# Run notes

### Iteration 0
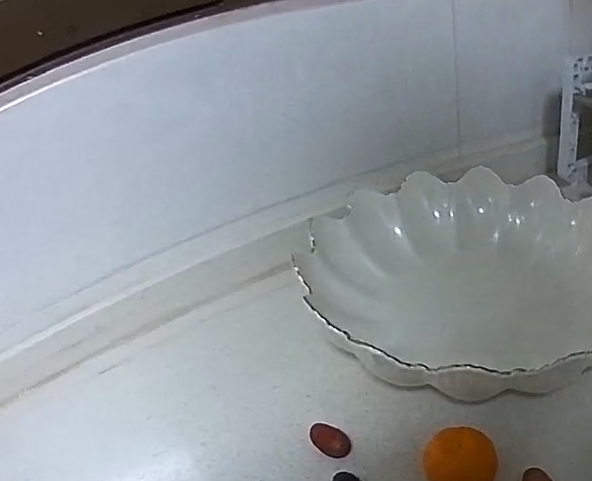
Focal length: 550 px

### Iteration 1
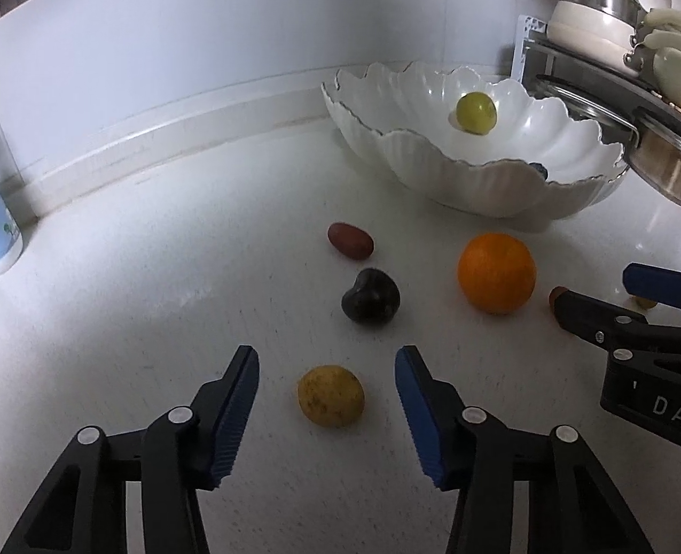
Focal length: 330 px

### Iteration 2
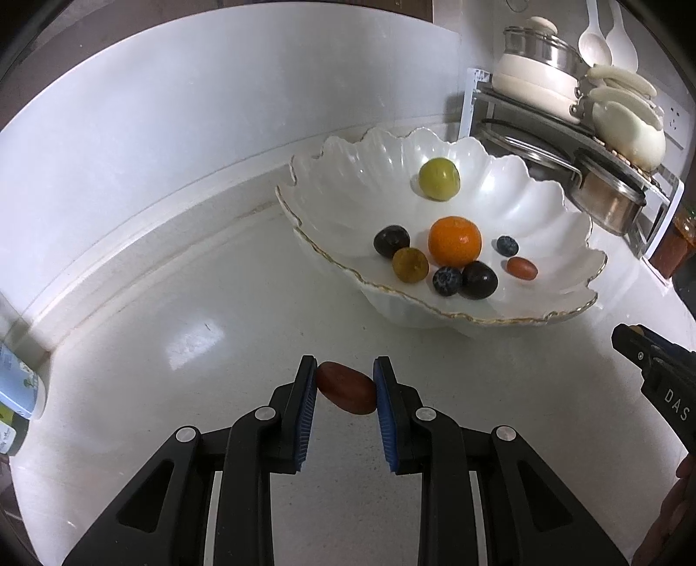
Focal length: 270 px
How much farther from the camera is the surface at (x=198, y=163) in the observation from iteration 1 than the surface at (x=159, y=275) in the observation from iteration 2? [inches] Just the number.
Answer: 2.8
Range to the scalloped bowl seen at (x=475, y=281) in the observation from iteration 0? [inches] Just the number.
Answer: 18.3
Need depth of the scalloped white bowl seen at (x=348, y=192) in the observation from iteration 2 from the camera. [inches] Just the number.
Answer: 10.1
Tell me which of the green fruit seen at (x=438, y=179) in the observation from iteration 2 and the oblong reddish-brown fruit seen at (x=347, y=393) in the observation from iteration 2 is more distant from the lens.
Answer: green fruit
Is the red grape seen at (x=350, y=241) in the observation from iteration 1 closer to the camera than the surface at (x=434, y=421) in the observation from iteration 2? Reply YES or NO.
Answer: NO
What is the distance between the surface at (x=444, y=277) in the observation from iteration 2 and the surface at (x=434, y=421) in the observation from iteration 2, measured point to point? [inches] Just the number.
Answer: 5.1
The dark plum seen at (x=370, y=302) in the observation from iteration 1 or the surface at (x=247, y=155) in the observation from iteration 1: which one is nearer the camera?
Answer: dark plum seen at (x=370, y=302) in the observation from iteration 1
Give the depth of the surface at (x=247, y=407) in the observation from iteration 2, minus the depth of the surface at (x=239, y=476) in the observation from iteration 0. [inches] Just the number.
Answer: -7.4
